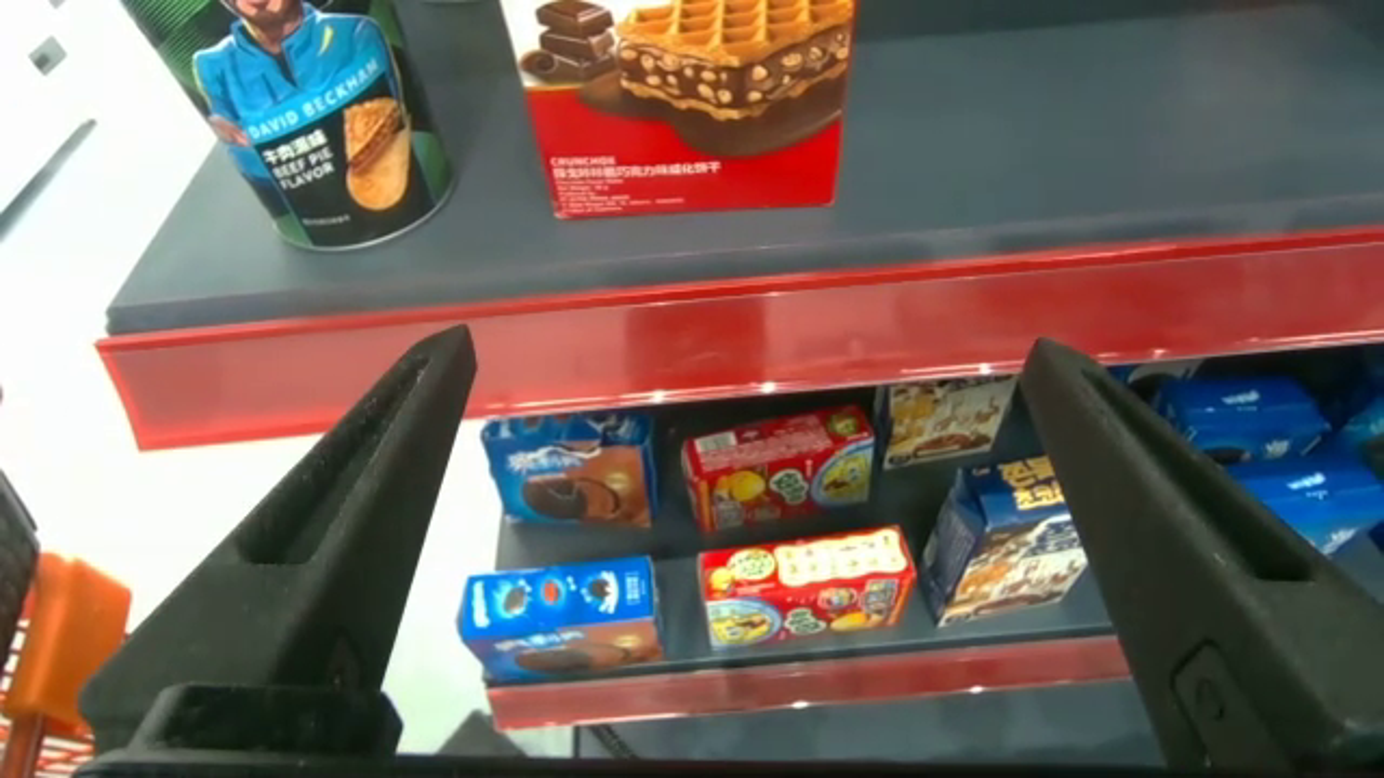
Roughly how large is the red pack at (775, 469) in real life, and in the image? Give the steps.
Real size ≈ 14.8 cm
Edge pixels: (688, 485), (871, 452)
Size in pixels = √((871 − 688)² + (485 − 452)²) = 186 px
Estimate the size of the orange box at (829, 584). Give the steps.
Real size ≈ 14.2 cm
Edge pixels: (705, 601), (913, 573)
Size in pixels = √((913 − 705)² + (601 − 573)²) = 210 px
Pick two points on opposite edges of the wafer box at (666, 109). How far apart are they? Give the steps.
Real size ≈ 9.4 cm
Edge pixels: (530, 109), (842, 109)
Size in pixels = 842 − 530 = 312 px
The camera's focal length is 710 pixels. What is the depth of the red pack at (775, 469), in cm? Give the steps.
Depth = focal length × real size / size in pixels = 710 × 14.8 / 186 = 56.5 cm
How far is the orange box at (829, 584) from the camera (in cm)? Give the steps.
Depth = focal length × real size / size in pixels = 710 × 14.2 / 210 = 48.0 cm
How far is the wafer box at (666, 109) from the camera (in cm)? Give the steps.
Depth = focal length × real size / size in pixels = 710 × 9.4 / 312 = 21.4 cm
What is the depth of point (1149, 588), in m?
0.089
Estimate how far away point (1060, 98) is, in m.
0.277
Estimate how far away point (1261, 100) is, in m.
0.267
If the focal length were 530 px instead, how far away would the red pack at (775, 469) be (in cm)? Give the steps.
Depth = focal length × real size / size in pixels = 530 × 14.8 / 186 = 42.2 cm
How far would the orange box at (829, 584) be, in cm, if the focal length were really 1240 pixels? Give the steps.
Depth = focal length × real size / size in pixels = 1240 × 14.2 / 210 = 83.8 cm
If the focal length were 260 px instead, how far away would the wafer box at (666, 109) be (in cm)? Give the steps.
Depth = focal length × real size / size in pixels = 260 × 9.4 / 312 = 7.8 cm
